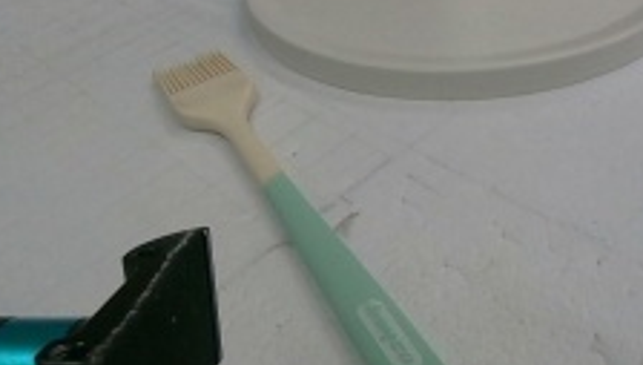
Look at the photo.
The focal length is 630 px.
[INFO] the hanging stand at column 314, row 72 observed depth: Hanging stand not visible
